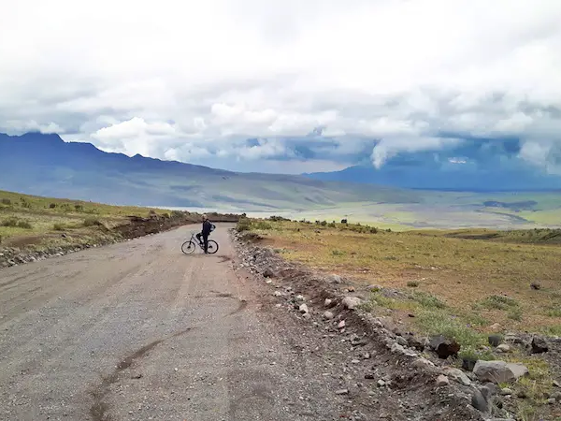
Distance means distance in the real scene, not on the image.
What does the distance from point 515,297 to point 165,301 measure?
1348cm

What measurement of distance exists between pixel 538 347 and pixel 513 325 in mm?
3804

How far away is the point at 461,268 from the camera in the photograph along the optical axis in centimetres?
3158

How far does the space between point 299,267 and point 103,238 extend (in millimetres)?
24018

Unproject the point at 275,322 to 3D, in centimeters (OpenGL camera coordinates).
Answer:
(-14, -304, -1476)

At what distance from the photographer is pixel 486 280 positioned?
2653cm

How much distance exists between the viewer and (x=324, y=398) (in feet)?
29.8

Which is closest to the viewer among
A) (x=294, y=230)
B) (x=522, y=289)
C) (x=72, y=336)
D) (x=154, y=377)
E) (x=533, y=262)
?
(x=154, y=377)

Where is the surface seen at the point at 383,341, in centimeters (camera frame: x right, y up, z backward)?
(227, -288, -1187)

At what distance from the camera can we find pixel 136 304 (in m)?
16.9

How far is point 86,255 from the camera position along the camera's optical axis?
32.4m

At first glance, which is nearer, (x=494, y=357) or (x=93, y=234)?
(x=494, y=357)

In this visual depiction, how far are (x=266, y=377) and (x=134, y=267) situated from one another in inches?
715

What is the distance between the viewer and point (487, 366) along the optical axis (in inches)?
382

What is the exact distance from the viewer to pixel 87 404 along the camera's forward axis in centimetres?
848

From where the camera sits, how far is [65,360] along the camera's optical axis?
1074cm

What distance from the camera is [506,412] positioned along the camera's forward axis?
814 cm

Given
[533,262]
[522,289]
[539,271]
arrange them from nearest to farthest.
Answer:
[522,289] < [539,271] < [533,262]

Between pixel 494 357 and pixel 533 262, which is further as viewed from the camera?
pixel 533 262

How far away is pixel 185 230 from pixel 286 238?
2018 cm

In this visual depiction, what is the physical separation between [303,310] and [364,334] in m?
3.57

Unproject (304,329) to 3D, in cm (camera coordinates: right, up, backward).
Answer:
(62, -311, -1416)
